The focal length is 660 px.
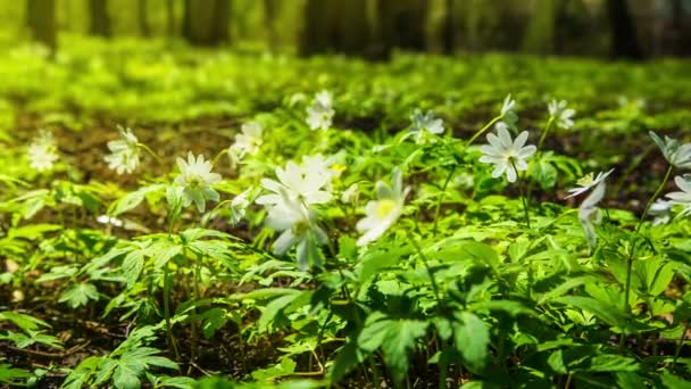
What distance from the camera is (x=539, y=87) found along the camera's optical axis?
8.61 metres

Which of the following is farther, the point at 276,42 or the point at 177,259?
the point at 276,42

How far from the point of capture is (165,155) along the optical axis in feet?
15.8

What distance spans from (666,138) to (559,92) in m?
6.66

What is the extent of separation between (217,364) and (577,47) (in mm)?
15628

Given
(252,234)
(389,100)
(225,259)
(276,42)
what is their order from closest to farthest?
(225,259) → (252,234) → (389,100) → (276,42)

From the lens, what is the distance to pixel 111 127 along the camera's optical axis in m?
6.09

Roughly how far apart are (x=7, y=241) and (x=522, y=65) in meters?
10.8

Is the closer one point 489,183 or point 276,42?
point 489,183

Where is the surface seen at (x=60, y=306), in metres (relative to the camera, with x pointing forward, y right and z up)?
(2.67, -1.15, -0.45)

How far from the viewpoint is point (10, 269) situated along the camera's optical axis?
296 centimetres

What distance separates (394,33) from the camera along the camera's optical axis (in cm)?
1344

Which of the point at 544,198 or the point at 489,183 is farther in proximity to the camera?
the point at 544,198

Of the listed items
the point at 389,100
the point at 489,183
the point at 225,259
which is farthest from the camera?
the point at 389,100

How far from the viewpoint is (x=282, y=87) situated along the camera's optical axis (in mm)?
7965

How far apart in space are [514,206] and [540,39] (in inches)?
611

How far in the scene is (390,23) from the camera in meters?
12.8

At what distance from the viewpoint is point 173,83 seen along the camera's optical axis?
8805 millimetres

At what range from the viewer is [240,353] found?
2271 millimetres

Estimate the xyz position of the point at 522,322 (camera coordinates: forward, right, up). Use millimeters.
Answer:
(1421, 379, -274)

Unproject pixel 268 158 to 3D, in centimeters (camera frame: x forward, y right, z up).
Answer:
(277, -32, 15)

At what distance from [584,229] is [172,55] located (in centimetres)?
1210

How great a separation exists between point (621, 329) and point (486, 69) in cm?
972
